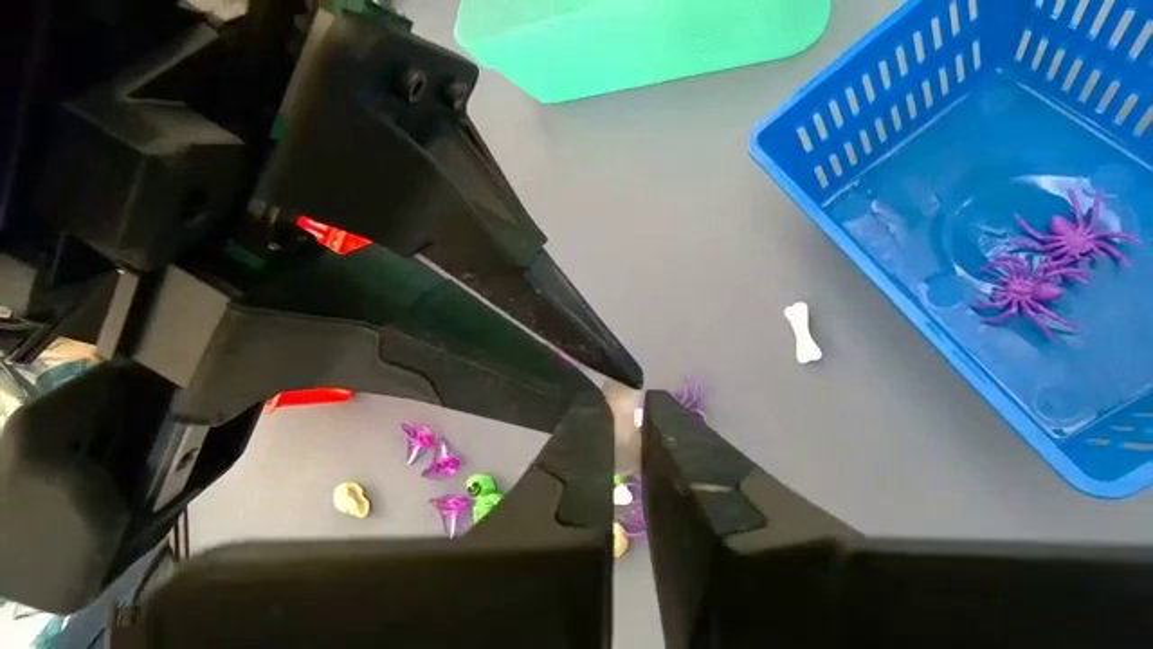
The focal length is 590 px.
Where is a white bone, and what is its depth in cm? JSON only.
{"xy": [804, 332], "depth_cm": 23.8}
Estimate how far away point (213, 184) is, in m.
0.094
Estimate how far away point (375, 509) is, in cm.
33.6
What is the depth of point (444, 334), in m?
0.112
